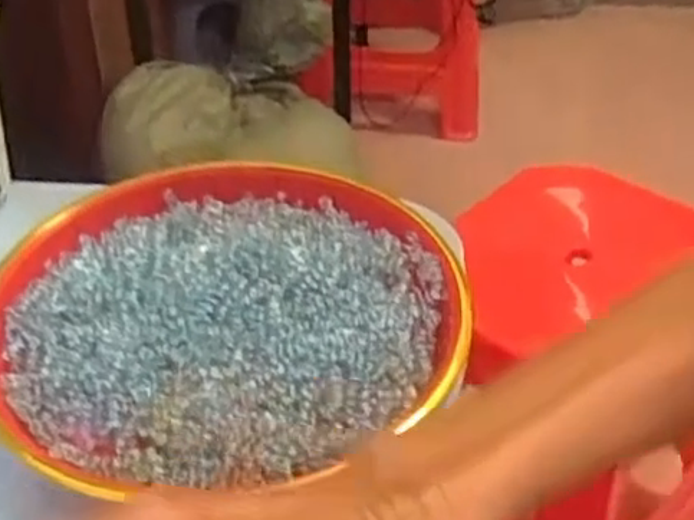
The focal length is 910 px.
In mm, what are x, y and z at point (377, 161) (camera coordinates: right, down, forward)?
(63, -205, 1882)

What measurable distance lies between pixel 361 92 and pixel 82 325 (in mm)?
1717

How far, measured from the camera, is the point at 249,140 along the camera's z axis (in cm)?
163.2

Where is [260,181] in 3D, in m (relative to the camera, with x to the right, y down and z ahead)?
(-0.047, -0.043, 0.496)

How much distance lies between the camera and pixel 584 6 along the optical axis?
2599 millimetres

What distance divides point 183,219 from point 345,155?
130.9 cm

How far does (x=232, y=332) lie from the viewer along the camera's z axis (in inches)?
16.16

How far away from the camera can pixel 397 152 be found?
1925 mm

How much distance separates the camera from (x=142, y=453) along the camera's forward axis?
1.209 ft

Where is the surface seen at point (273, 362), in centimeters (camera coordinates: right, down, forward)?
(-3.2, 4.5, 39.7)

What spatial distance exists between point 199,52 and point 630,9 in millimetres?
1286

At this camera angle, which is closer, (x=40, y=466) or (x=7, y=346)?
(x=40, y=466)

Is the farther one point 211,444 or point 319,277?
point 319,277

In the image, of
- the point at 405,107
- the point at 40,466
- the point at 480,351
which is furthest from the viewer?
the point at 405,107

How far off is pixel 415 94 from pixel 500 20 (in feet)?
1.801

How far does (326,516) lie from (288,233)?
22.3 cm

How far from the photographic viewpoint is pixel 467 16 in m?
2.026

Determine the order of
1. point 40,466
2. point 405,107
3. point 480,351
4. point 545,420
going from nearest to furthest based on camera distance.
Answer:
point 545,420 → point 40,466 → point 480,351 → point 405,107

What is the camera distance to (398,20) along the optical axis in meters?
2.260

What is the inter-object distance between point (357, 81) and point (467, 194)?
1.212ft

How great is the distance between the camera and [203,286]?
42.0 centimetres

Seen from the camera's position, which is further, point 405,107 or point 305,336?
point 405,107

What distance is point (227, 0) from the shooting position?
2.024 metres
